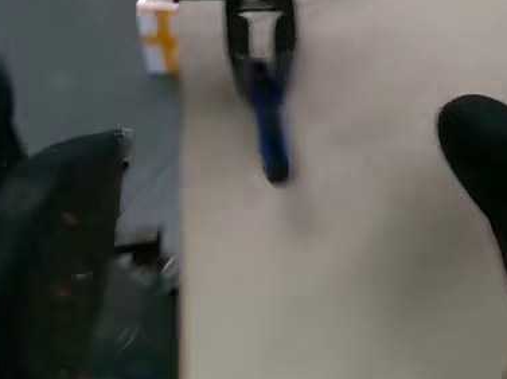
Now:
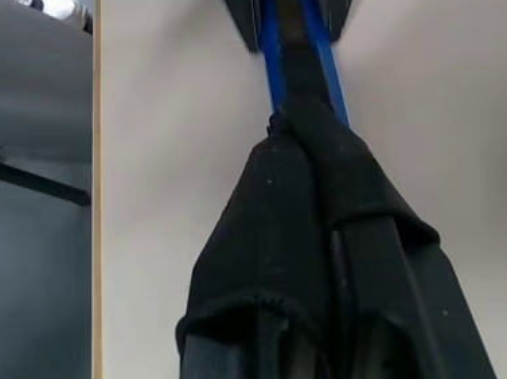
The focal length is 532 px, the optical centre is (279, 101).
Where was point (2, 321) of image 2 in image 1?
out of view
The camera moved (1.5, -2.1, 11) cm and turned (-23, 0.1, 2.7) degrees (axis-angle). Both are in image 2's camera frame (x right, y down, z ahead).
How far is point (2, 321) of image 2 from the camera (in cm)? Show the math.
Same point in image 1: out of view, so can't triangulate
Estimated depth ≈ 80.0 cm
